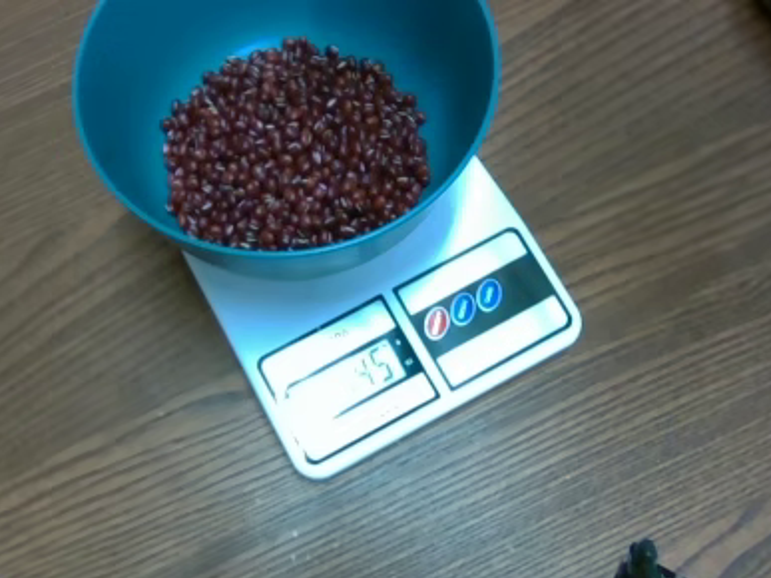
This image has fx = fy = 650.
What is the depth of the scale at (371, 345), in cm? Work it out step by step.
True span ≈ 15.2 cm
Edges: (247, 373), (525, 225)
Span in the image = √((525 - 247)² + (373 - 225)²) = 315 px
Distance from the camera = focal length × true span / span in the image = 650 × 15.2 / 315 = 31.4 cm
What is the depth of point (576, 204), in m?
0.34
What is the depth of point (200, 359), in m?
0.33
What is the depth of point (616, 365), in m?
0.31
